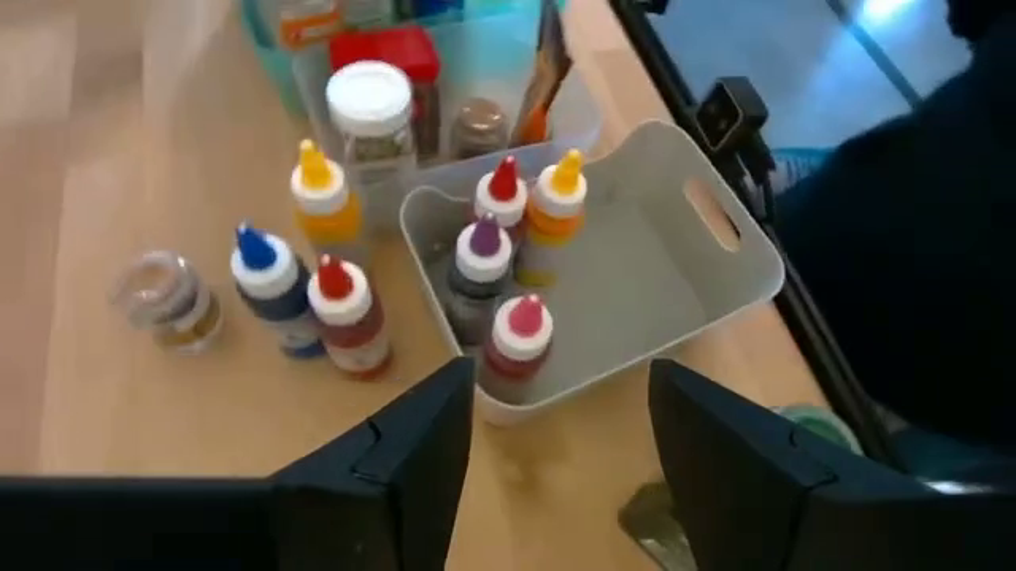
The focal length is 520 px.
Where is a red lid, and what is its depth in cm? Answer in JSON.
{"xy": [400, 46], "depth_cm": 33.2}
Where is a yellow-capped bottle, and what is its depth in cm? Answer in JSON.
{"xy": [329, 208], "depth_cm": 26.5}
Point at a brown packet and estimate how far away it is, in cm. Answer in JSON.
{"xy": [551, 65], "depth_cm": 30.7}
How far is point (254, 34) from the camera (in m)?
0.375
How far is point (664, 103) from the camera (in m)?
0.467
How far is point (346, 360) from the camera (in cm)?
28.2
